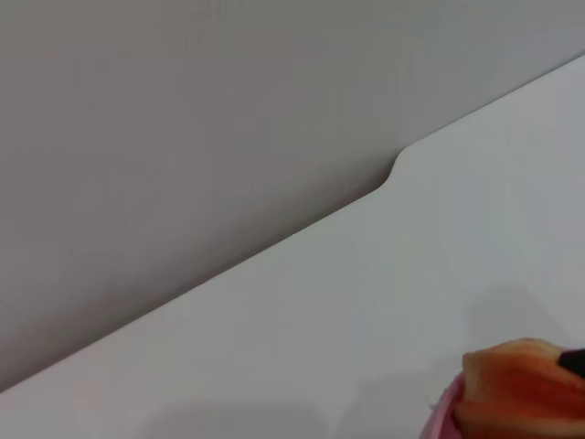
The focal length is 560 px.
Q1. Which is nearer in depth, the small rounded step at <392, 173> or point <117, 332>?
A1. Point <117, 332>

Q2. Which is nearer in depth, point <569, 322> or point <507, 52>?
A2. Point <569, 322>

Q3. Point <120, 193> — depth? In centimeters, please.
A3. 32.6 centimetres

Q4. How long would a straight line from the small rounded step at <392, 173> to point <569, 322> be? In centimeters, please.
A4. 17.6 centimetres

